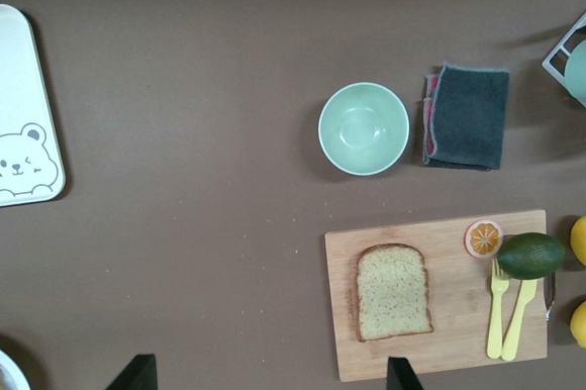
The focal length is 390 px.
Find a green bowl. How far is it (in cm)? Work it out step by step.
Position in the image: (363, 120)
Edge pixels: (363, 83), (363, 175)
Size in pixels = 175 - 83 = 92 px
Real size ≈ 12.1 cm
Distance from the camera = focal length * real size / size in pixels = 390 * 12.1 / 92 = 51.3 cm
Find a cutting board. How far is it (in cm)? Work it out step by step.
Position in the image: (459, 277)
Edge pixels: (434, 221), (450, 369)
Size in pixels = sqrt((450 - 434)^2 + (369 - 221)^2) = 149 px
Real size ≈ 23.8 cm
Distance from the camera = focal length * real size / size in pixels = 390 * 23.8 / 149 = 62.3 cm
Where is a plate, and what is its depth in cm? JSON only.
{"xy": [14, 379], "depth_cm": 58.6}
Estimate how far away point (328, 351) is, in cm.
61.9
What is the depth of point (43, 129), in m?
0.56
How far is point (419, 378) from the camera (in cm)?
62.5
